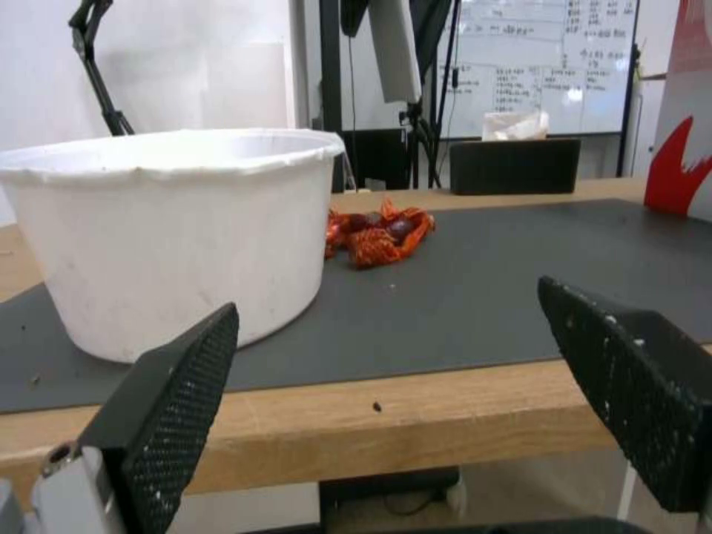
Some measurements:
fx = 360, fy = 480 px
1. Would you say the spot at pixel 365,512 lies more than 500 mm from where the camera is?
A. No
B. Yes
B. Yes
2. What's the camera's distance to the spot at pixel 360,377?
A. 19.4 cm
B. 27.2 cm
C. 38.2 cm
A. 19.4 cm
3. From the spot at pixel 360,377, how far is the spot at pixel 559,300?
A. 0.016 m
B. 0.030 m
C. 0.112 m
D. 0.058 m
C. 0.112 m
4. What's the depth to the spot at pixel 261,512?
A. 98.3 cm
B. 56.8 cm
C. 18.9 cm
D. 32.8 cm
A. 98.3 cm
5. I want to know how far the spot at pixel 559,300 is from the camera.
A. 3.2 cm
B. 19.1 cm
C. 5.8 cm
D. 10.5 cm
D. 10.5 cm
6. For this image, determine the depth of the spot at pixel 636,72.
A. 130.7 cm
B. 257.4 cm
B. 257.4 cm
